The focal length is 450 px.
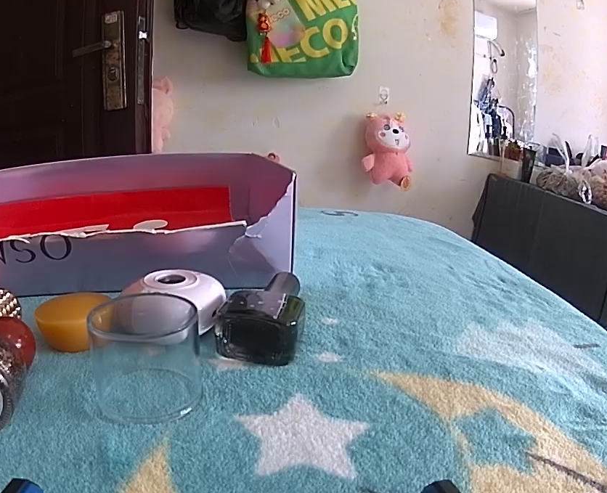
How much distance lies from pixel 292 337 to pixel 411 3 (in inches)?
59.06

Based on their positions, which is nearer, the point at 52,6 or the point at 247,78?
the point at 52,6

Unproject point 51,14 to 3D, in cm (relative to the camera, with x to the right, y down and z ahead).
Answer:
(-60.5, -66.0, 92.8)

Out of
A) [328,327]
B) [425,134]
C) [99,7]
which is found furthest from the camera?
[425,134]

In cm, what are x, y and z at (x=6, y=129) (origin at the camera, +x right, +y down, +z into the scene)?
(-79.5, -38.3, 102.8)

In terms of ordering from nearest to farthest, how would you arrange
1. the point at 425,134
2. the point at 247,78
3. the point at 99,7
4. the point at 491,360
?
the point at 491,360
the point at 99,7
the point at 247,78
the point at 425,134

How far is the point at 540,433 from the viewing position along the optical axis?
0.457 feet

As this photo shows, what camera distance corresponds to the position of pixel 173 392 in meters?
0.14

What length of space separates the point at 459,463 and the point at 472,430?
0.02m

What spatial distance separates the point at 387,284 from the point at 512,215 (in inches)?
48.23

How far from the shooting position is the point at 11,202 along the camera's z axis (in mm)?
388

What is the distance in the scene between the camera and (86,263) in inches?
8.76

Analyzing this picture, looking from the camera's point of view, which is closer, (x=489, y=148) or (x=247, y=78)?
(x=247, y=78)

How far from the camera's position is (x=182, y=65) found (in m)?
1.25

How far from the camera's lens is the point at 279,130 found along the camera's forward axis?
4.443ft

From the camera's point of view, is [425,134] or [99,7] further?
[425,134]

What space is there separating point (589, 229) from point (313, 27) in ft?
2.89

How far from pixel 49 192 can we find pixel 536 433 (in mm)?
449

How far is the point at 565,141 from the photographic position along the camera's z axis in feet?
5.02

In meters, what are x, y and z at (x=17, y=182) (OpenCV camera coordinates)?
(-0.286, -0.083, 0.390)

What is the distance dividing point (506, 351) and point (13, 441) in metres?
0.22

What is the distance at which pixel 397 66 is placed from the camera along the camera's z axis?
1.37m

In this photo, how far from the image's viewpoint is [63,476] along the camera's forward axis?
9.9cm
